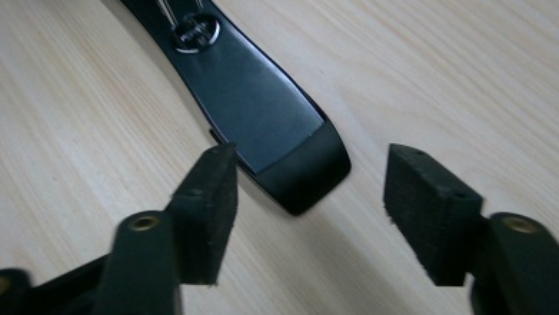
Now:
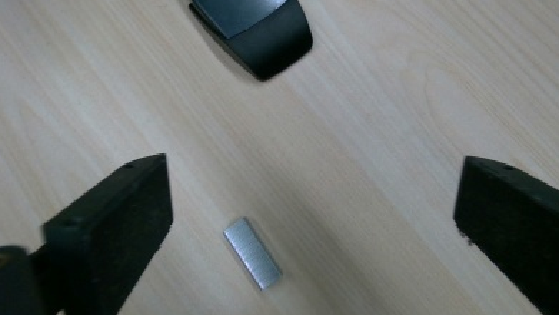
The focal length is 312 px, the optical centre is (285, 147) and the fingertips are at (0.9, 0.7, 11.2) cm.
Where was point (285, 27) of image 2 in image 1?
[319, 155]
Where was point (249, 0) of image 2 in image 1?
[278, 127]
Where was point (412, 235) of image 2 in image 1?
out of view
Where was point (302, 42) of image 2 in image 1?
[338, 167]
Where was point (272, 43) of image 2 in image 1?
[305, 174]
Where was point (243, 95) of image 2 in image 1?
[275, 233]
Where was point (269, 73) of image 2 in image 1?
[302, 207]
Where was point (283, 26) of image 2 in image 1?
[317, 153]
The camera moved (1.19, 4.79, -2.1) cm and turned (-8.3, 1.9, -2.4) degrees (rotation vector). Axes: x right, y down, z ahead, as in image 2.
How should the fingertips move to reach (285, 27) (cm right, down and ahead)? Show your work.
Match in image 1: (319, 155)
Lens distortion: small
With the camera's turn undone = (319, 155) rotated by (8.3, -1.9, 2.4) degrees = (309, 111)
Parallax in y = 111 - 27 = 84 px
Pixels from centre = 111 - 147 = -36 px
Depth = (focal length * move down - pixels from centre * move ahead) / parallax = (312 * 4.79 - (-36) * (-2.1)) / 84 = (1494.48 - 75.6) / 84 = 1418.88 / 84 = 16.9 cm
Right of the camera = (x - centre x) * depth / focal length = (285 - 285) * 16.9 / 312 = 0.0 cm
Down from the camera = (y - centre y) * depth / focal length = (27 - 147) * 16.9 / 312 = -6.5 cm
Offset = (right, down, depth) - fingertips = (0.0, -6.5, 16.9) - (0.9, 0.7, 11.2) = (-0.9, -7.2, 5.7) cm
Between the fingers? no
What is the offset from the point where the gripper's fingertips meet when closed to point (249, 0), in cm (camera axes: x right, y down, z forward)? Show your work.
Match in image 1: (278, 127)
Lens distortion: small
With the camera's turn undone = (278, 127) rotated by (8.3, -1.9, 2.4) degrees = (269, 80)
Parallax in y = 80 - 0 = 80 px
Pixels from centre = 80 - 147 = -67 px
Depth = (focal length * move down - pixels from centre * move ahead) / parallax = (312 * 4.79 - (-67) * (-2.1)) / 80 = (1494.48 - 140.7) / 80 = 1353.78 / 80 = 16.9 cm
Right of the camera = (x - centre x) * depth / focal length = (249 - 285) * 16.9 / 312 = -1.9 cm
Down from the camera = (y - centre y) * depth / focal length = (0 - 147) * 16.9 / 312 = -8.0 cm
Offset = (right, down, depth) - fingertips = (-1.9, -8.0, 16.9) - (0.9, 0.7, 11.2) = (-2.8, -8.7, 5.7) cm
Between the fingers? no
